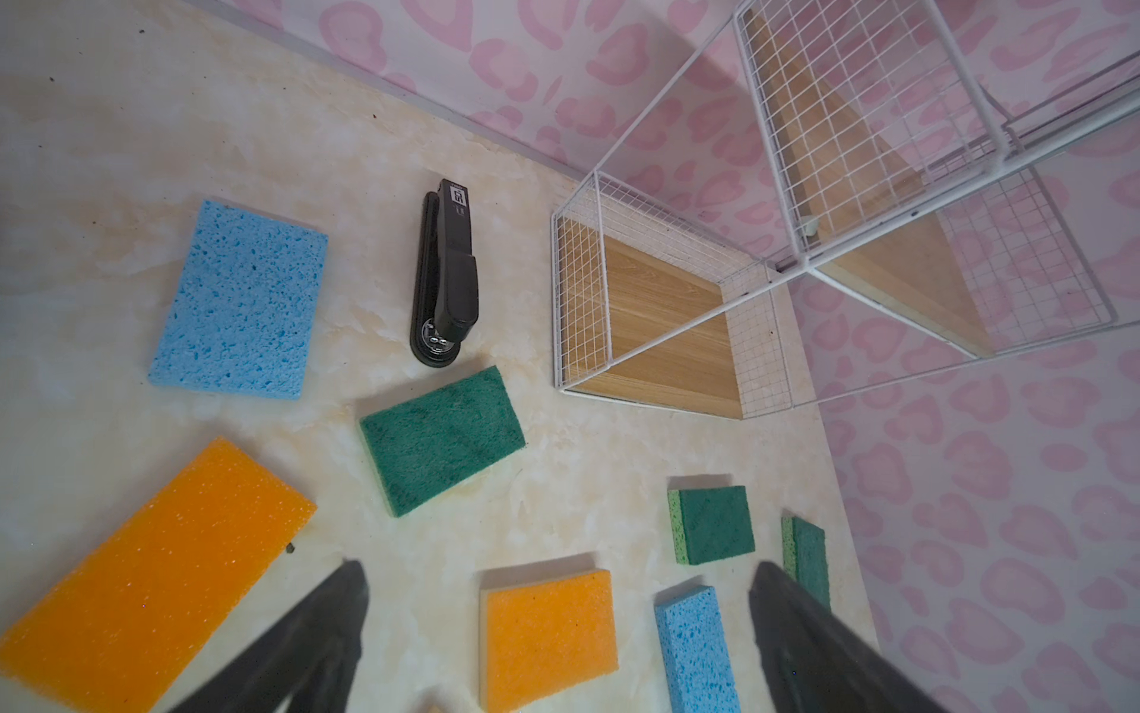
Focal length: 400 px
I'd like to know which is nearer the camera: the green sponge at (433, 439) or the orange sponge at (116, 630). The orange sponge.
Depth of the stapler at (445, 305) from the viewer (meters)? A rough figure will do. 0.29 m.
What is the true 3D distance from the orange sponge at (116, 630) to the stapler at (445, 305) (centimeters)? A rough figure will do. 23 cm.
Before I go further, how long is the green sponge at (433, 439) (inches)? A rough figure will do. 4 in.
